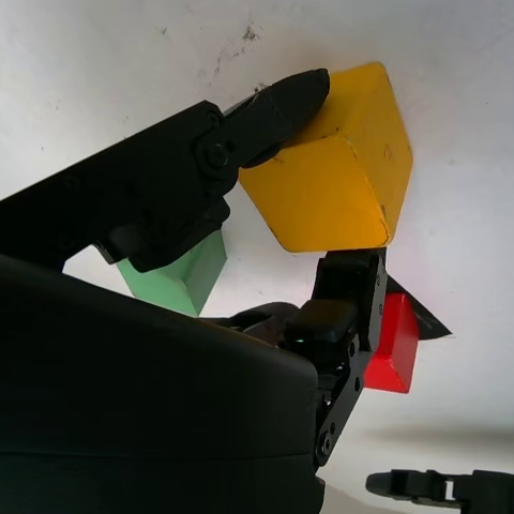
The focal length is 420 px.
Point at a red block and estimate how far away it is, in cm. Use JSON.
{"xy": [390, 369], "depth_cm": 23.8}
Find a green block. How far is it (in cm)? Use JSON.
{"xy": [180, 286], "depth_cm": 23.6}
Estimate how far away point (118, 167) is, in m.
0.078
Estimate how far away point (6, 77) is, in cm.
22.1
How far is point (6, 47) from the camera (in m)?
0.205
